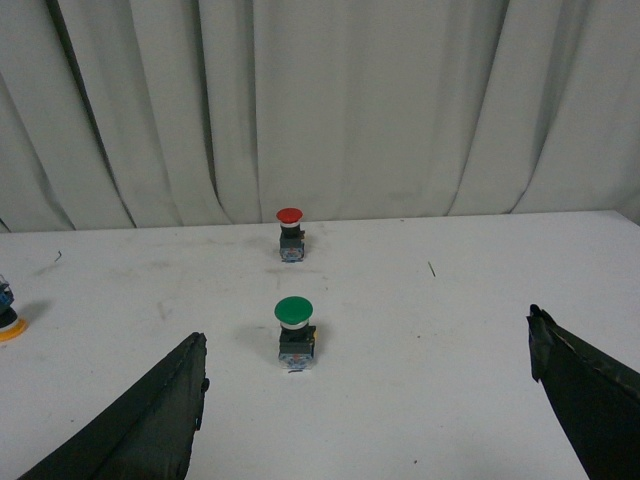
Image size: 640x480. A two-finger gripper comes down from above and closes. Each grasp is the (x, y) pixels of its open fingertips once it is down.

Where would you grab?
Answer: [[260, 332], [329, 331]]

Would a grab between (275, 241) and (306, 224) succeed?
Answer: Yes

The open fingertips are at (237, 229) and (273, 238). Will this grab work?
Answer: No

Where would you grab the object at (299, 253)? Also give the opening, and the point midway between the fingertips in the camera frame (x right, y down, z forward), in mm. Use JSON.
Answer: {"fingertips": [[270, 233], [309, 230]], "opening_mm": 57, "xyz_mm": [-46, -19, 595]}

